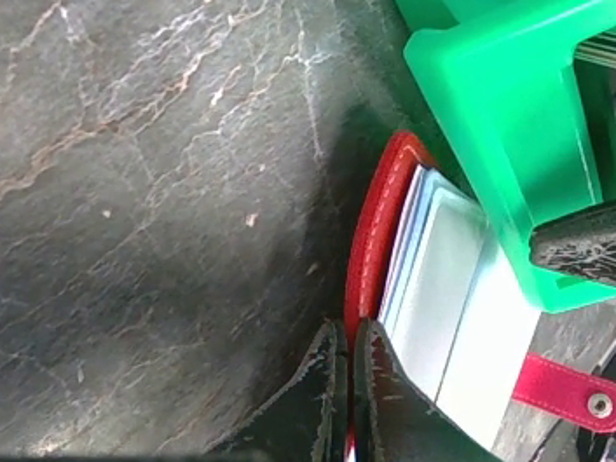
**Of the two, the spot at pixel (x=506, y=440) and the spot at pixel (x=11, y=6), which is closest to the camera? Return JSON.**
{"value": "spot at pixel (x=11, y=6)"}

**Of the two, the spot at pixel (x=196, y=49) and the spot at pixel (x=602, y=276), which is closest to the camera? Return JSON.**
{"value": "spot at pixel (x=196, y=49)"}

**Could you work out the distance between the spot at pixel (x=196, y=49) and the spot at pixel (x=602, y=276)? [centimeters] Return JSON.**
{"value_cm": 10.6}

